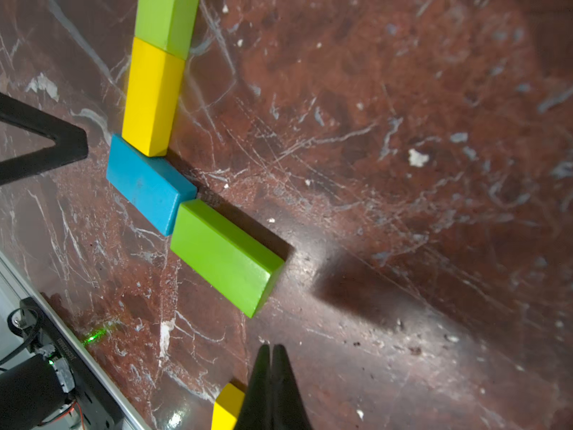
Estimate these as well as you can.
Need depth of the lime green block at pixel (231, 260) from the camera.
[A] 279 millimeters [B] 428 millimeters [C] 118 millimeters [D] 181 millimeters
C
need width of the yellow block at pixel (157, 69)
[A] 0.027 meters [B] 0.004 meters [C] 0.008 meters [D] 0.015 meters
A
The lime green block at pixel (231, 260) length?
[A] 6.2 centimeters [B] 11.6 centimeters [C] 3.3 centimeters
A
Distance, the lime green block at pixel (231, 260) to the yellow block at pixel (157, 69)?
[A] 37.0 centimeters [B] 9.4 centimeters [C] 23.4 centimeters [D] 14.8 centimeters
B
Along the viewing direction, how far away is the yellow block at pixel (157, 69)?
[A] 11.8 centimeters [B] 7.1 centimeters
A
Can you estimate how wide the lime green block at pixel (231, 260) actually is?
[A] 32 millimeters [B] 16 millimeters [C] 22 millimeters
A
